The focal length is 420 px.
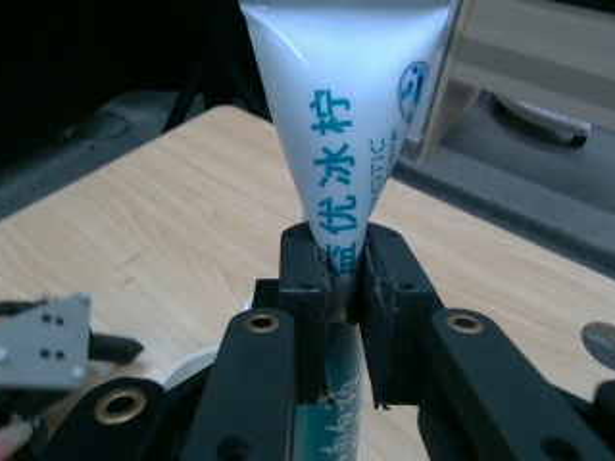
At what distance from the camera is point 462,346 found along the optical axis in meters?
0.064

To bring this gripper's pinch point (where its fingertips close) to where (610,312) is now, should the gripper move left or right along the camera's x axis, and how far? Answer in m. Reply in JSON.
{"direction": "right", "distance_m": 0.277}

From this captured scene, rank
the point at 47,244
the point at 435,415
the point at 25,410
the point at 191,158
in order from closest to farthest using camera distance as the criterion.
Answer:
the point at 435,415 → the point at 25,410 → the point at 47,244 → the point at 191,158

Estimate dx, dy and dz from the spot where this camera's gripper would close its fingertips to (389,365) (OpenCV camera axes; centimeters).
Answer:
(0.8, 1.9, -3.4)

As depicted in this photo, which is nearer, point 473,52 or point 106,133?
point 473,52

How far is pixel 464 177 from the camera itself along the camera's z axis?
4.917 feet

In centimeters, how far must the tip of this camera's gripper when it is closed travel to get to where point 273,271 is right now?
29.9

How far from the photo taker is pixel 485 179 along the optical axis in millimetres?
1498

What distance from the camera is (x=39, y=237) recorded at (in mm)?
423

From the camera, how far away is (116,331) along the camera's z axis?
352 mm

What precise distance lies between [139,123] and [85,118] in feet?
0.666

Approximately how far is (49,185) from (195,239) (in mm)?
1247

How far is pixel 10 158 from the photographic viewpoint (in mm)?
1387

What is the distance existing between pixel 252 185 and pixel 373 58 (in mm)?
435

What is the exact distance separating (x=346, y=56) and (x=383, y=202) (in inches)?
16.68

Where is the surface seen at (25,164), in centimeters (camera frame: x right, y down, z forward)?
(-101.0, -23.8, 147.3)

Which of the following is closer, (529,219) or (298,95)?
(298,95)

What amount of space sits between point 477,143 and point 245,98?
36.39 inches

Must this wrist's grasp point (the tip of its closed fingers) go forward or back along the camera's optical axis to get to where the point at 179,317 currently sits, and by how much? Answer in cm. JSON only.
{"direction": "forward", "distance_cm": 25.2}

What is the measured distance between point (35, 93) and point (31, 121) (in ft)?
0.327

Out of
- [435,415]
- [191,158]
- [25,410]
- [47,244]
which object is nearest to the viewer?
[435,415]

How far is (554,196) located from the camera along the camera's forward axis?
144.4 cm

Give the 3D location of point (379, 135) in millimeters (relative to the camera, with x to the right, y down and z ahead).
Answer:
(13, -18, 78)

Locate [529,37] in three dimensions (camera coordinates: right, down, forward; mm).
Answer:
(621, -541, 1170)

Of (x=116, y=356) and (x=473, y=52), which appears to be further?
(x=473, y=52)

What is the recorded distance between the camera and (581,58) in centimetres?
112.9

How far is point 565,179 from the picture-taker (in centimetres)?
151.7
